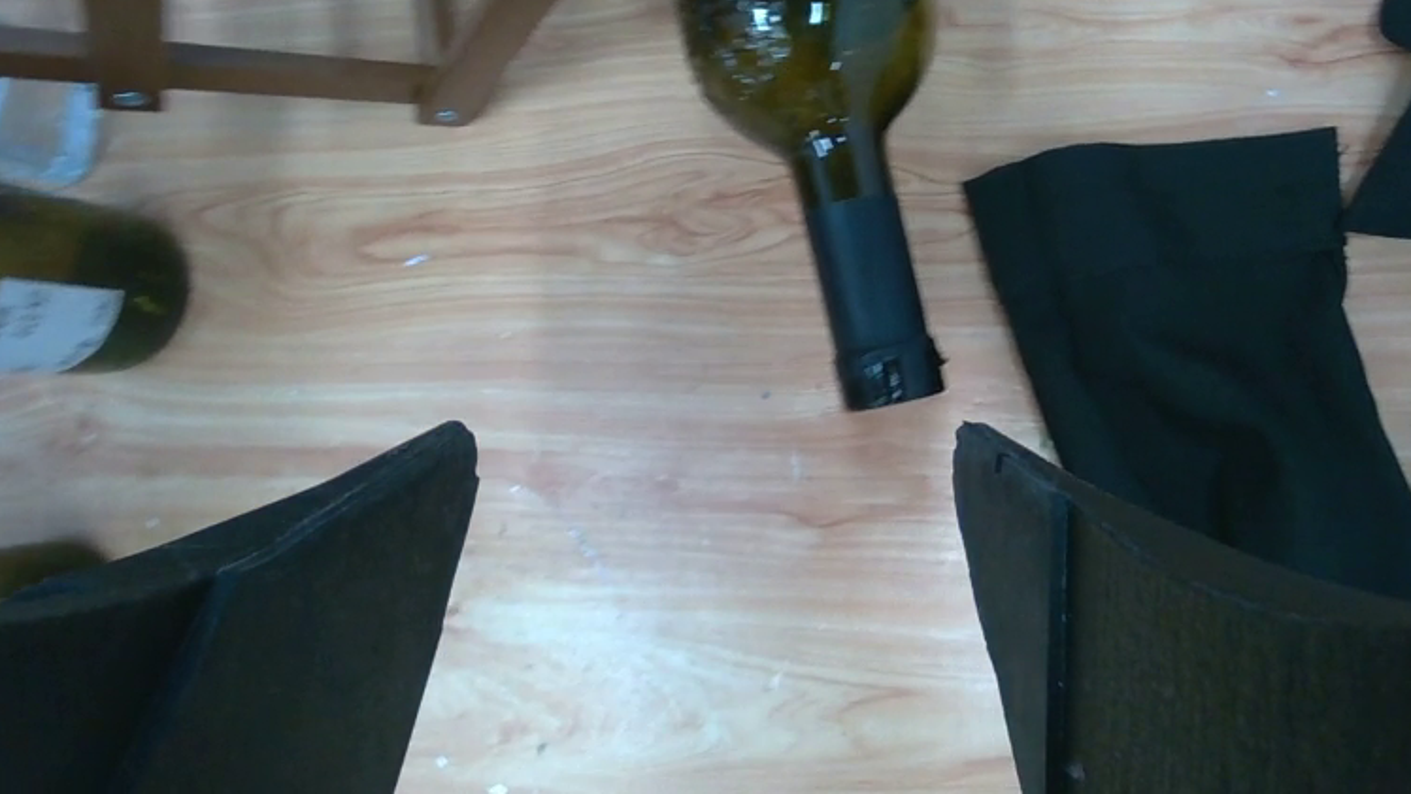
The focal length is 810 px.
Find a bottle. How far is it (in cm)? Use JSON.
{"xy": [66, 266], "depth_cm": 30.3}
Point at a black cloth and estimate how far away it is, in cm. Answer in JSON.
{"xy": [1166, 264], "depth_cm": 27.4}
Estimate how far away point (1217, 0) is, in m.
0.295
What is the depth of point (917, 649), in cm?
29.8
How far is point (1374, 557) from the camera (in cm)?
24.2
